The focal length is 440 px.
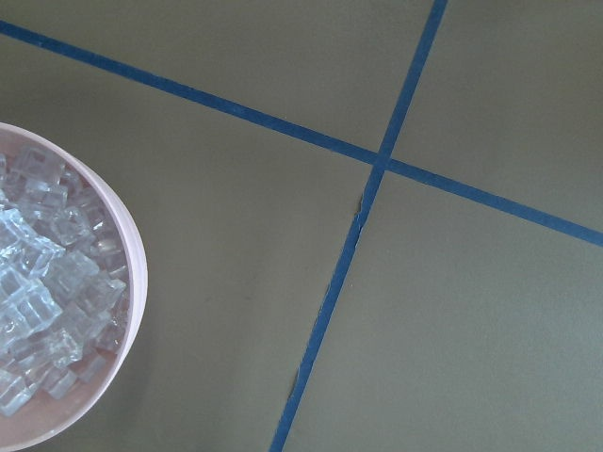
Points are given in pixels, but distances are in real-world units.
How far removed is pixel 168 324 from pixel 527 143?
0.321 meters

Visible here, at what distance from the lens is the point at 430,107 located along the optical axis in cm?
34.4

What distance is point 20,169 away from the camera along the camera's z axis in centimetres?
29.3

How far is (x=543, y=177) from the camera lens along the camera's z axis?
344 millimetres

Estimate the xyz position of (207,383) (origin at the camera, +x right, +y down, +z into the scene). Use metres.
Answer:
(-0.077, 0.130, 0.356)

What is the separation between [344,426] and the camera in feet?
1.164

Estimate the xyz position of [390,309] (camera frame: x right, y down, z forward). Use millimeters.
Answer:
(71, 68, 351)

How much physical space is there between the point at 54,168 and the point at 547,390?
1.338 ft

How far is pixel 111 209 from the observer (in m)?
0.255

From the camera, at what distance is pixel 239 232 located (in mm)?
350

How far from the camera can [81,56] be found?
348 mm

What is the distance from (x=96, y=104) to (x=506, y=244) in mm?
346

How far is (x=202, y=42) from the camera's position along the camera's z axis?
0.345 m

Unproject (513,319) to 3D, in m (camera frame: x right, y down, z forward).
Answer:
(0.169, 0.076, 0.349)

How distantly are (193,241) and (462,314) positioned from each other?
224 millimetres

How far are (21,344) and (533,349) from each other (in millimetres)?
381

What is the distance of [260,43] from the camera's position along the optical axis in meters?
0.344

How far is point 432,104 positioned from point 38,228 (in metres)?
0.303
